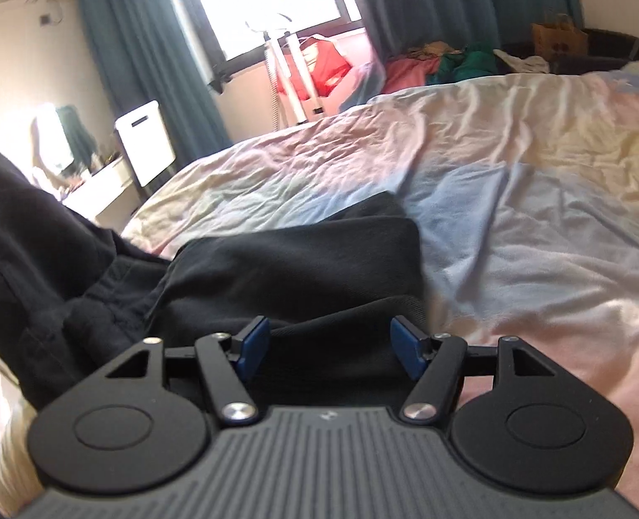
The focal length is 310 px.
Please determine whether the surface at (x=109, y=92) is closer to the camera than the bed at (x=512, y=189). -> no
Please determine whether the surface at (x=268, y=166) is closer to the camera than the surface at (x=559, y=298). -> no
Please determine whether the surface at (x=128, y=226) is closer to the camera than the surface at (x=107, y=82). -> yes
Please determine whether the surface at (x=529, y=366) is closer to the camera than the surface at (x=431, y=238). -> yes
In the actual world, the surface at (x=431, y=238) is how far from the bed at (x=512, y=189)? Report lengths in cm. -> 12.4
